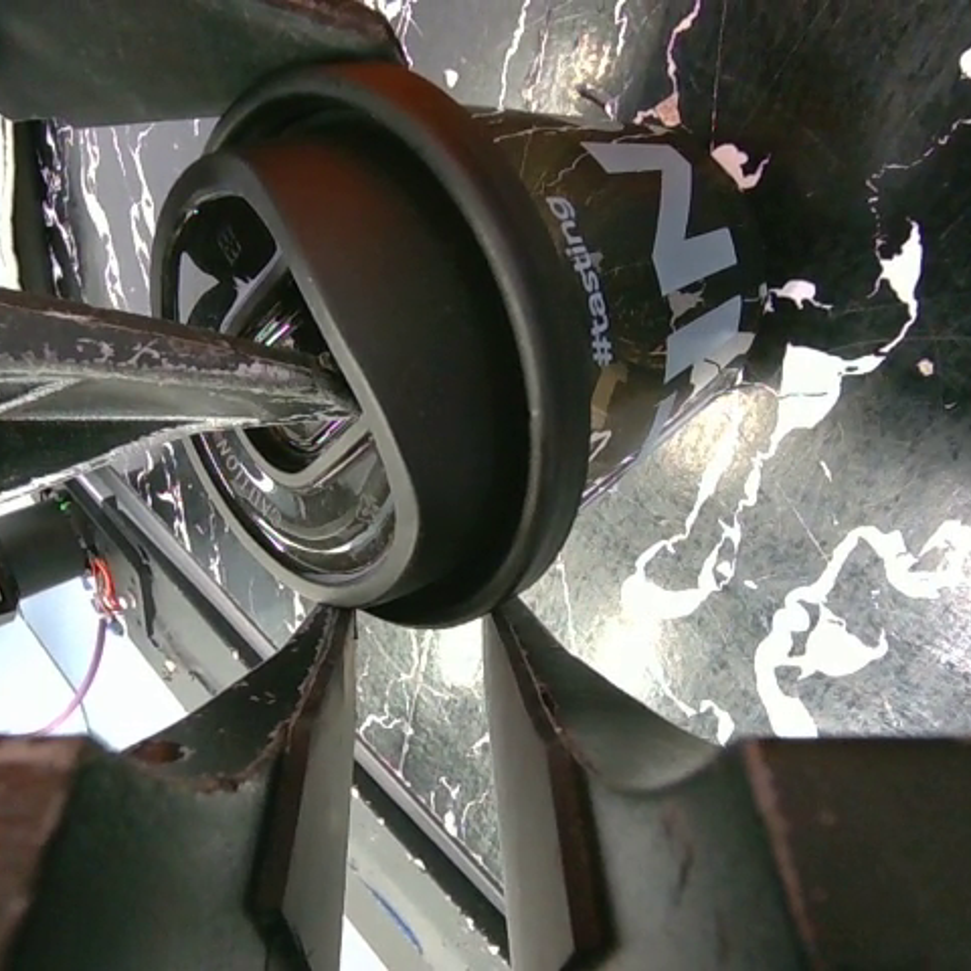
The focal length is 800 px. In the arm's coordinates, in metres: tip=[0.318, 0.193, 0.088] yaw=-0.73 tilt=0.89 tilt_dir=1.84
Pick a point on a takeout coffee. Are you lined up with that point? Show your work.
Takeout coffee: pixel (630, 243)
Spot straight below the gripper: (665, 471)
Error right in the image ~ 0.022 m, after correcting for the viewing angle (in raw pixels, the point is left of the landing spot)
Error up in the image ~ 0.064 m
Image right, in the arm's axes = (cos(yaw), sin(yaw)) = (cos(-0.73), sin(-0.73)) = (0.745, -0.667)
Image up, in the arm's axes = (-sin(yaw), cos(yaw)) = (0.667, 0.745)
Move = error right * image right + error up * image up = 0.022 * (0.745, -0.667) + 0.064 * (0.667, 0.745) = (0.059, 0.033) m
New position = tip + move = (0.318, 0.193) + (0.059, 0.033) = (0.377, 0.226) m
Distance to move = sqrt(0.059**2 + 0.033**2) = 0.068 m
Lined up (within 0.02 m)? 0.068 >= 0.02, so no
